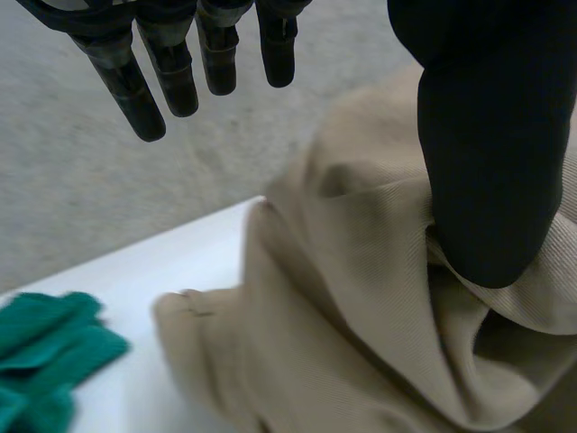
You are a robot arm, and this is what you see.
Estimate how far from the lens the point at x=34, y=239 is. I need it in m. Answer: 0.563 m or so.
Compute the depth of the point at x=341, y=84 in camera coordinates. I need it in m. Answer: Estimated at 0.786 m.
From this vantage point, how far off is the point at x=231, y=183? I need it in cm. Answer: Close to 70.3 cm.
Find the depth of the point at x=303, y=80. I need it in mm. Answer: About 739 mm from the camera.
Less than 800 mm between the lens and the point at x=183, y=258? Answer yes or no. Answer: yes
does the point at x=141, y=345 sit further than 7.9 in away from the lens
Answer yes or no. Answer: yes
